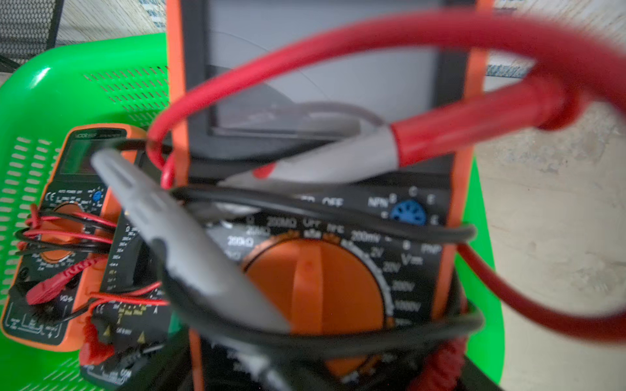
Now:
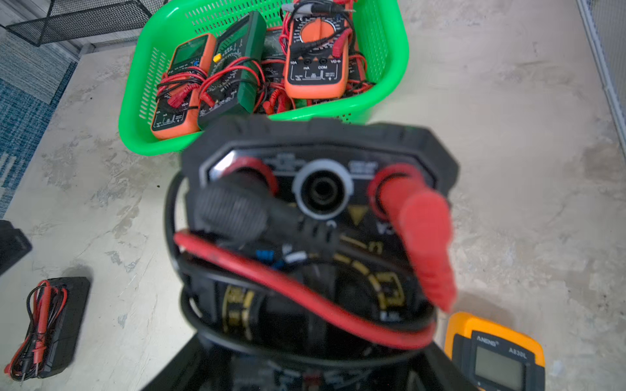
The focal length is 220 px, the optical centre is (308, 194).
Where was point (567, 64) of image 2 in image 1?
out of view
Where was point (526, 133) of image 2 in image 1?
out of view
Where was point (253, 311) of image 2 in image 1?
moved
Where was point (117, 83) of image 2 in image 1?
out of view
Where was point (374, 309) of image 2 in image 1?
moved
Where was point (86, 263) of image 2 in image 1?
out of view
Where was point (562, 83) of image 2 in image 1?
out of view
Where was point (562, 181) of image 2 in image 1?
out of view
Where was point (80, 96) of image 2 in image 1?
out of view
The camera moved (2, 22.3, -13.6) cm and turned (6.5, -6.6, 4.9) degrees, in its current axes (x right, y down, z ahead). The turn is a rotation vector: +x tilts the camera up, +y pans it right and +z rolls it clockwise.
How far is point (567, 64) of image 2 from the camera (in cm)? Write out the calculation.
Match in image 1: out of view, so can't triangulate
Estimated depth ≈ 28.9 cm
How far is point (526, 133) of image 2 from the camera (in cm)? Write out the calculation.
Match in image 1: out of view, so can't triangulate
Estimated depth ≈ 27.5 cm
